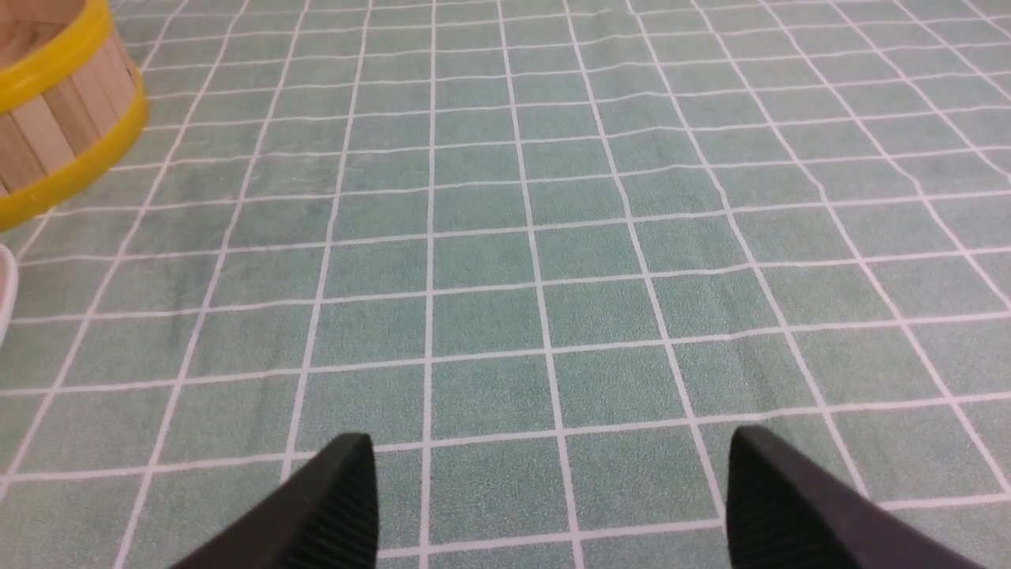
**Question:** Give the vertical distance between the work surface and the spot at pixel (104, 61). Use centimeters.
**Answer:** 4.7

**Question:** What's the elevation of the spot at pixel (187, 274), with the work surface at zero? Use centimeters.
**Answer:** 0.0

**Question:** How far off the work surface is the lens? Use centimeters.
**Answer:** 21.2

